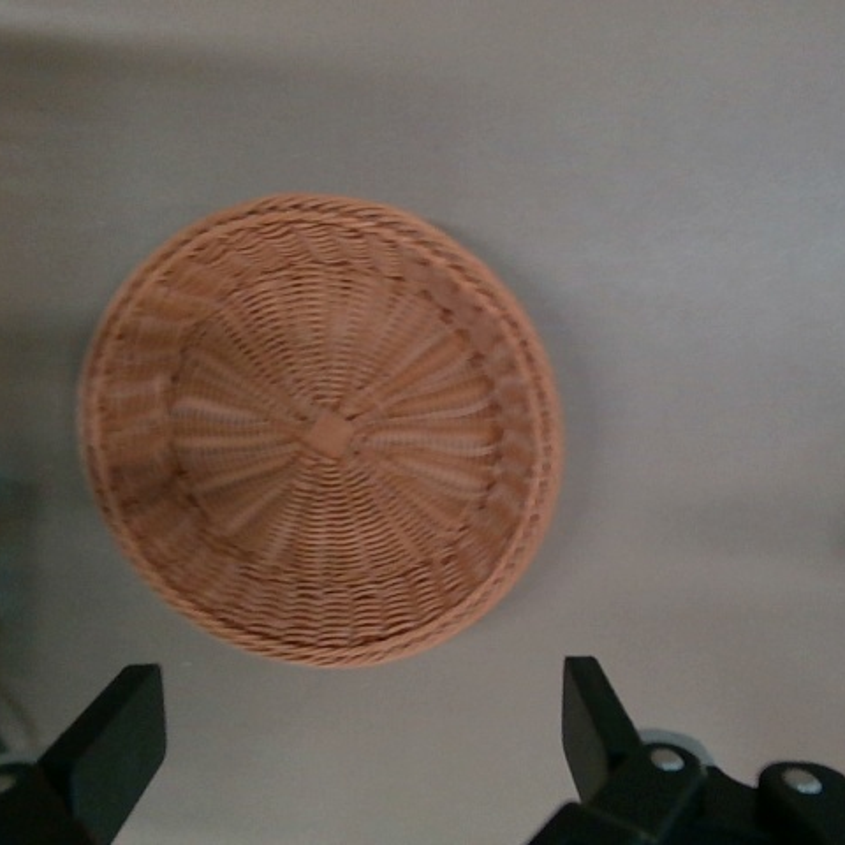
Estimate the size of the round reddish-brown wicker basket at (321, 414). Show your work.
True size ≈ 29.2 cm
Edge pixels: (83, 430), (560, 430)
Apparent size = 560 − 83 = 477 px
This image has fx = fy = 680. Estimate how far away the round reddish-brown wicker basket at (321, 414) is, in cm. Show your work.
Depth = focal length × true size / apparent size = 680 × 29.2 / 477 = 41.6 cm
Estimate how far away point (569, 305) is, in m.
0.447
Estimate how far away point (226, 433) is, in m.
0.459
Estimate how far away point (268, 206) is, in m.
0.382
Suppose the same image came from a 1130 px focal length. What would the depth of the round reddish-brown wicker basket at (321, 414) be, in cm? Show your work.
Depth = focal length × true size / apparent size = 1130 × 29.2 / 477 = 69.2 cm
